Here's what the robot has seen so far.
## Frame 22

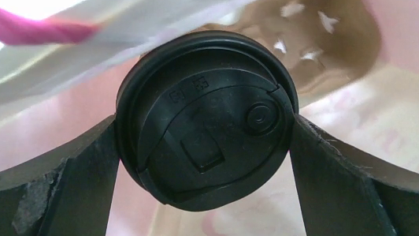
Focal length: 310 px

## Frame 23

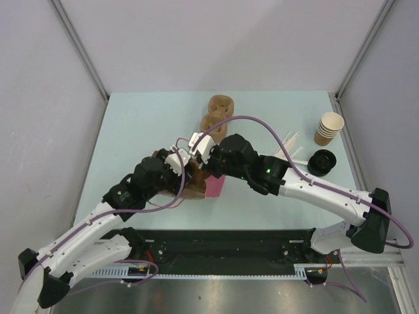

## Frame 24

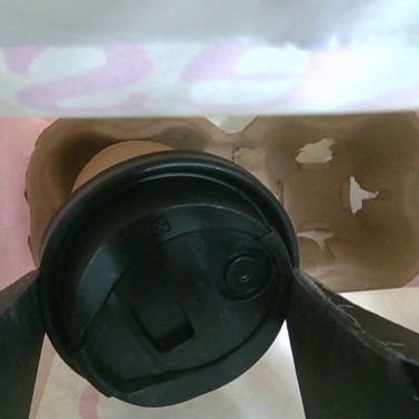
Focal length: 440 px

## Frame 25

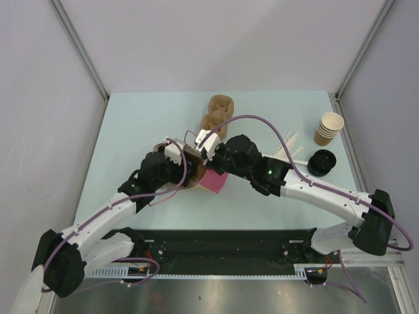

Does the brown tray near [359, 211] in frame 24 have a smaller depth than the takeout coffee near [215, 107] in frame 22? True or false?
False.
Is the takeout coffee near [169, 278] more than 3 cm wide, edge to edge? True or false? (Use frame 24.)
True.
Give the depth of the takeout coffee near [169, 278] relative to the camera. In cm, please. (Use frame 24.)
13.3
